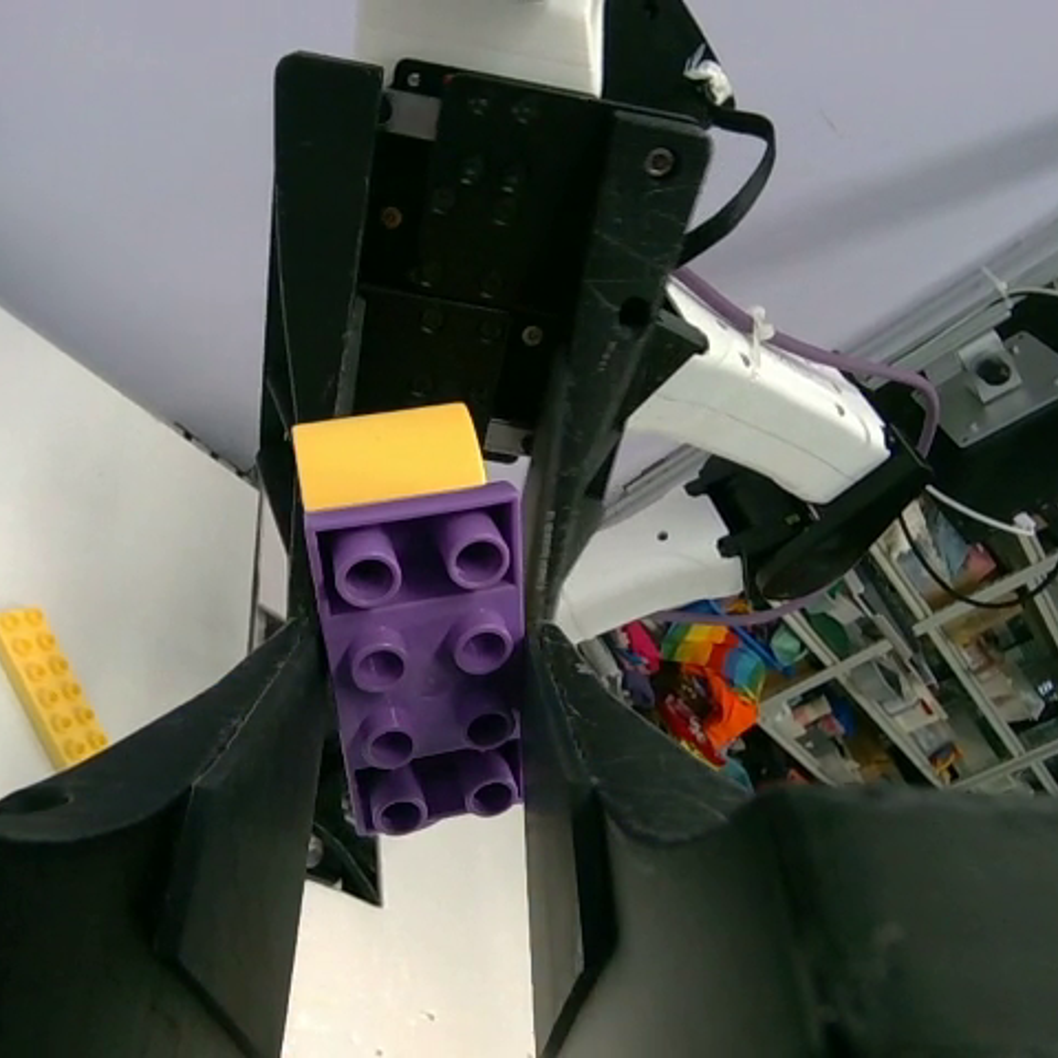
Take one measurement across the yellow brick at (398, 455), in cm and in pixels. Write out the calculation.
Actual span ≈ 3.0 cm
Edge pixels: (299, 469), (478, 444)
Span in the image = √((478 - 299)² + (469 - 444)²) = 181 px
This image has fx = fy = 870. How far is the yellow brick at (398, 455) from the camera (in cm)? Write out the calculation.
Distance from the camera = focal length × actual span / span in the image = 870 × 3.0 / 181 = 14.4 cm
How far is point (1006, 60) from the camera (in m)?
0.61
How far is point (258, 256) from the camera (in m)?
0.67
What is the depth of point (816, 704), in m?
3.43
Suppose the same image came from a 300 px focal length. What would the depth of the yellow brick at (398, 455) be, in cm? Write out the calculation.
Distance from the camera = focal length × actual span / span in the image = 300 × 3.0 / 181 = 5.0 cm
